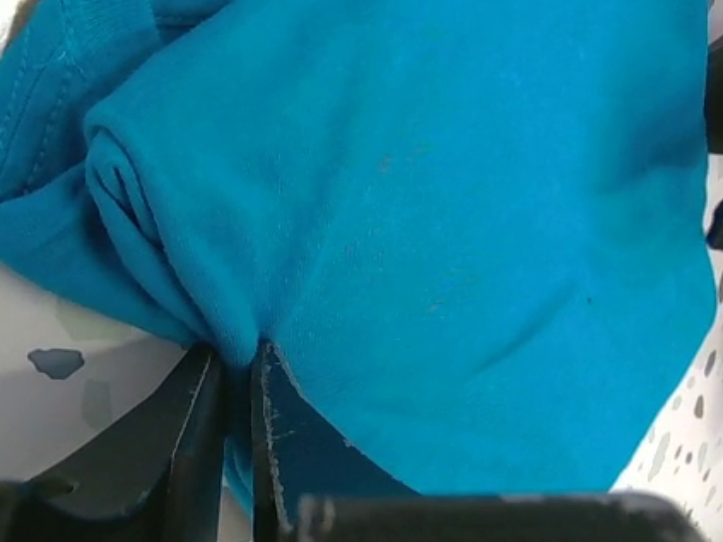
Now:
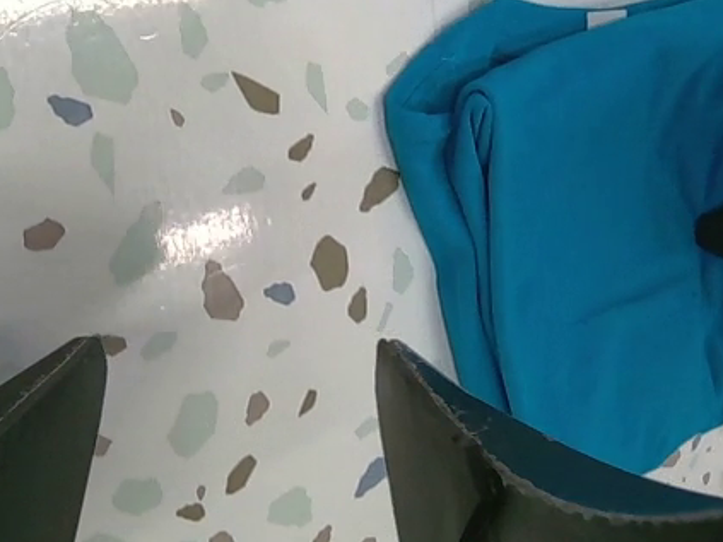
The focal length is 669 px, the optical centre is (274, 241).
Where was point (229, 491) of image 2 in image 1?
out of view
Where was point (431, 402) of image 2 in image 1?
on the gripper
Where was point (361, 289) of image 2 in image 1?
hidden
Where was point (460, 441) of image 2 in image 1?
on the gripper
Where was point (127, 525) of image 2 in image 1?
out of view
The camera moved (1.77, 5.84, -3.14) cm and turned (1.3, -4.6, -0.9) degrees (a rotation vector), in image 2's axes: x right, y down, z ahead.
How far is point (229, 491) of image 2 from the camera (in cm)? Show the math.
Same point in image 1: out of view, so can't triangulate
Depth by eye ≈ 21.4 cm
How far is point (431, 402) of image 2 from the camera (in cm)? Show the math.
Same point in image 1: it moves with the camera, so can't triangulate
Depth by eye ≈ 10.2 cm
